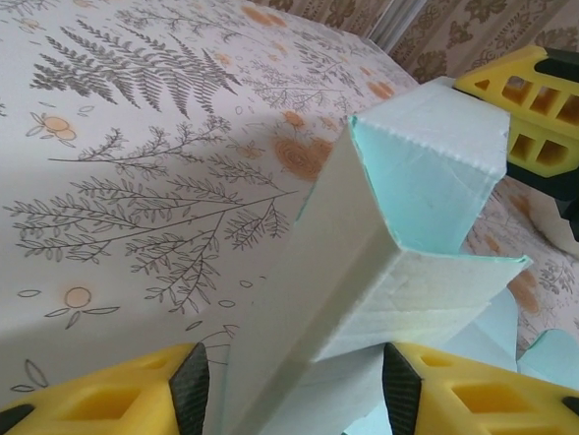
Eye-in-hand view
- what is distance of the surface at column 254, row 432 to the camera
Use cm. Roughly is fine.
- Approx. 11 centimetres
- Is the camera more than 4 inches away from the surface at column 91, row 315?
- Yes
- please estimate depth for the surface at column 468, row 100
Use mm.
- Approx. 159 millimetres
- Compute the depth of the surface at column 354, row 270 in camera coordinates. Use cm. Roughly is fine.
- Approx. 7 centimetres
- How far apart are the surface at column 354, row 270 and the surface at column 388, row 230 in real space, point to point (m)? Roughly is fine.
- Approx. 0.01 metres
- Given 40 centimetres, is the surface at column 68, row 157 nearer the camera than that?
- Yes
